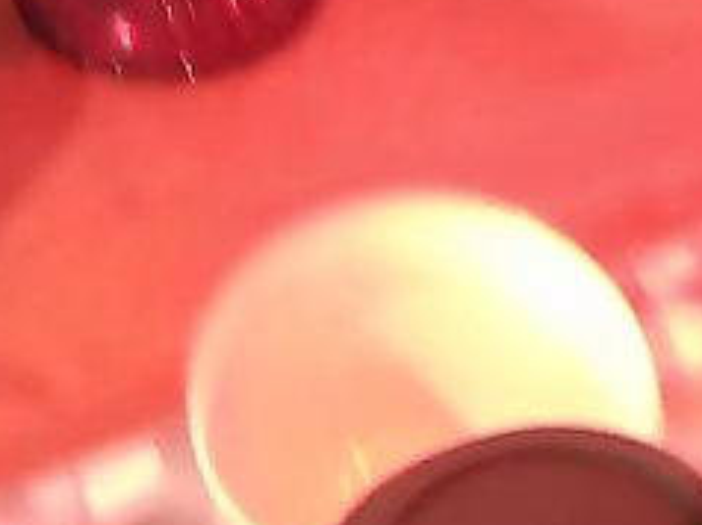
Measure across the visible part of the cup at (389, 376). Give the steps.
Real span ≈ 8.0 cm
Edges: (205, 475), (595, 266)
Span in the image = √((595 - 205)² + (475 - 266)²) = 442 px
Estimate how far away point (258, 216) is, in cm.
35.3
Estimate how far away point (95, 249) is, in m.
0.344
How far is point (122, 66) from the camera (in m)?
0.379
